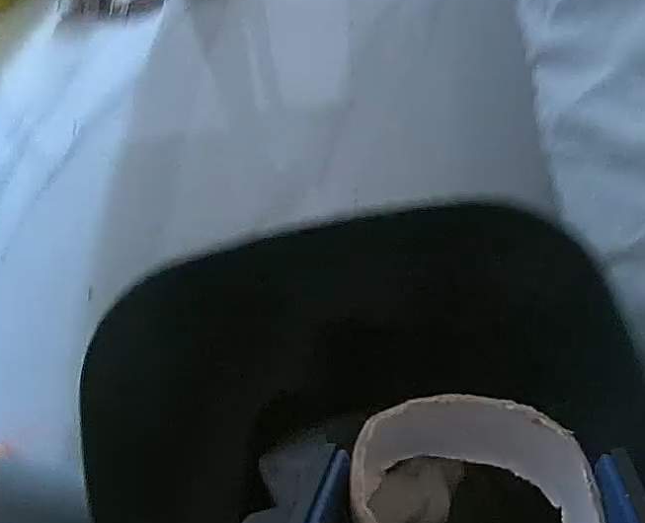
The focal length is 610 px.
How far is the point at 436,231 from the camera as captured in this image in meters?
0.252

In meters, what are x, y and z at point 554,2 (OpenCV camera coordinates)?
(0.132, -0.160, 0.325)

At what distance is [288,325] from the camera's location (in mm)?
287

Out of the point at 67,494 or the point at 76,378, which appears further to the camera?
the point at 76,378

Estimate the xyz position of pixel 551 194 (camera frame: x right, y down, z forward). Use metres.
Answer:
(0.217, -0.066, 0.550)

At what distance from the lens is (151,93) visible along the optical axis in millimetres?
657

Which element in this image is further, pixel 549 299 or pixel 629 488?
pixel 549 299

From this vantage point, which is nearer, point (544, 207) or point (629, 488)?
point (629, 488)

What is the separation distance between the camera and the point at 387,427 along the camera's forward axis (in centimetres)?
12.6

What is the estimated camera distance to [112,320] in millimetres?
237

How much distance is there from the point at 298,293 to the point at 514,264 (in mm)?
97

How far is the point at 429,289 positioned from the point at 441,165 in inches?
12.65

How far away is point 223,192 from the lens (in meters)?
0.589

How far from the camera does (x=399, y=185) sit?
1.877 feet

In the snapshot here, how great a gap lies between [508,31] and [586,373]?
0.522m

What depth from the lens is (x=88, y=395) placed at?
224 mm

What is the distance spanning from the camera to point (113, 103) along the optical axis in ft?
2.160

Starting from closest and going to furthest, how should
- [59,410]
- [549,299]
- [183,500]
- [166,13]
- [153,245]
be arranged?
1. [549,299]
2. [183,500]
3. [59,410]
4. [153,245]
5. [166,13]

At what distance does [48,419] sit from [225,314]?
0.345 meters

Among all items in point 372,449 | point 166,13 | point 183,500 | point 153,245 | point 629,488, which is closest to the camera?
point 629,488

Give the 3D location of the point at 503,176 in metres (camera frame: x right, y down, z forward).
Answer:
(0.172, -0.084, 0.565)

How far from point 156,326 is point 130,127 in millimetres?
446

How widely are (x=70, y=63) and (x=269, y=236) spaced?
0.599 m
